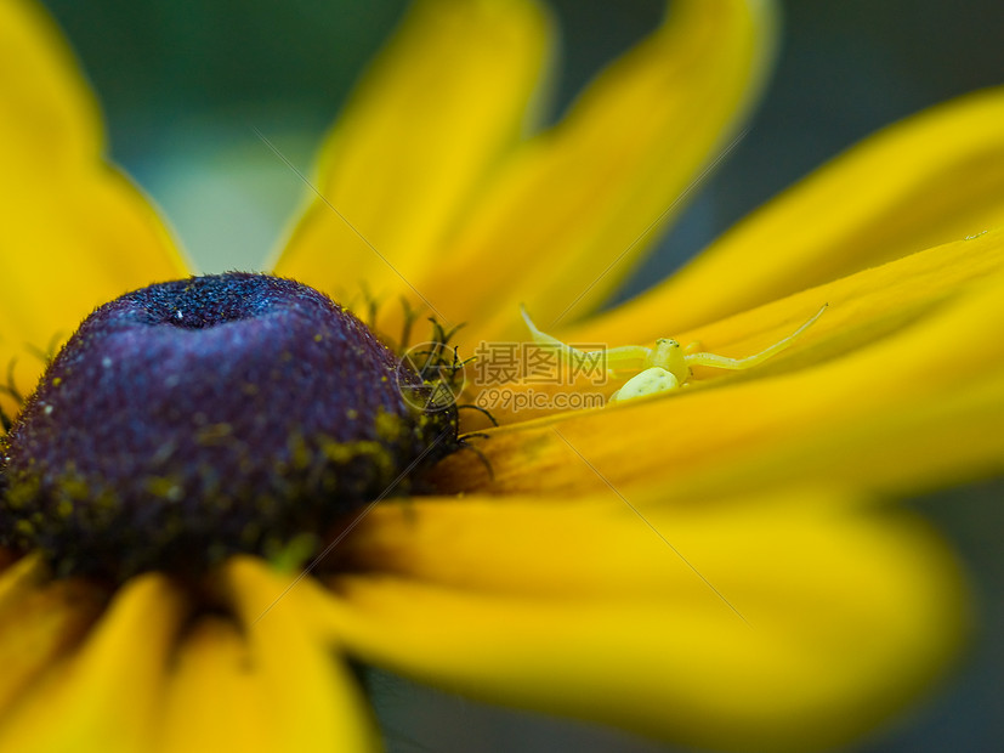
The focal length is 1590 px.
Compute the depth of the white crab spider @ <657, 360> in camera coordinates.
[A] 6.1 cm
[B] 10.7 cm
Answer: A
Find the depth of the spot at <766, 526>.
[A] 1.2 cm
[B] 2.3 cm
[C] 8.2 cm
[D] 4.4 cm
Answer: D
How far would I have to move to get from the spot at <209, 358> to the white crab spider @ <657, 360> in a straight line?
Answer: 1.7 cm.
